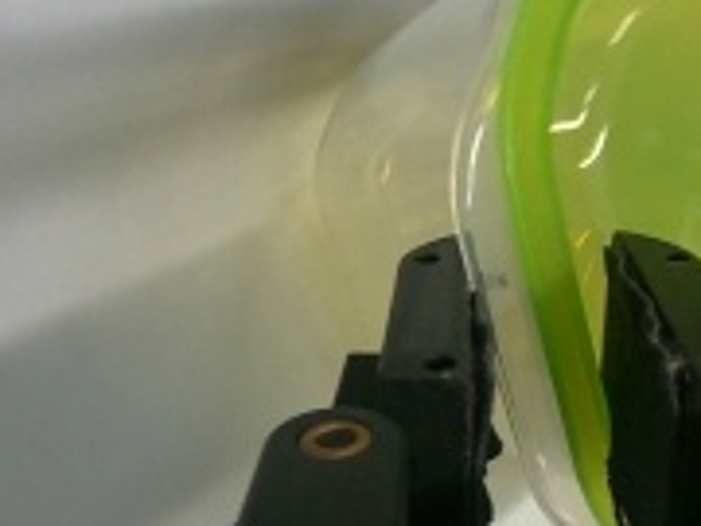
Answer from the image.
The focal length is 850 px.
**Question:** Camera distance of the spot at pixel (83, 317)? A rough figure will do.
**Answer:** It's about 14 centimetres away.

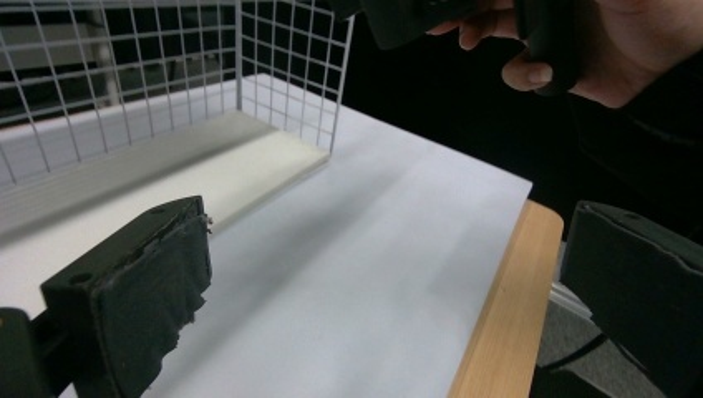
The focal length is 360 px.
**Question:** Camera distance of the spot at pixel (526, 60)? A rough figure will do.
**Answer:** It's about 21 centimetres away.

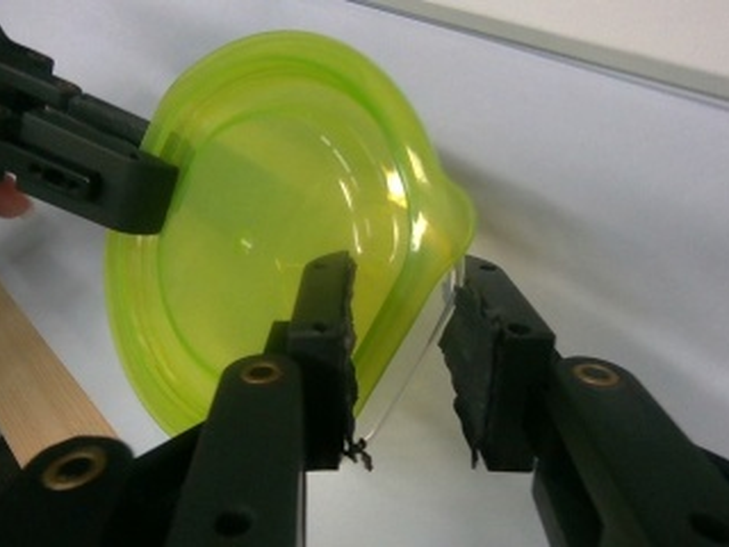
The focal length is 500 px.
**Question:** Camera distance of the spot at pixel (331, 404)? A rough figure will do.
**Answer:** It's about 7 centimetres away.

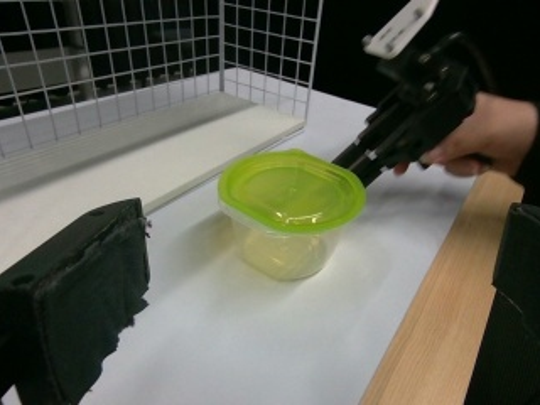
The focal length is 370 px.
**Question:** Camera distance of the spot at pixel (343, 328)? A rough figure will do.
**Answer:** It's about 24 centimetres away.

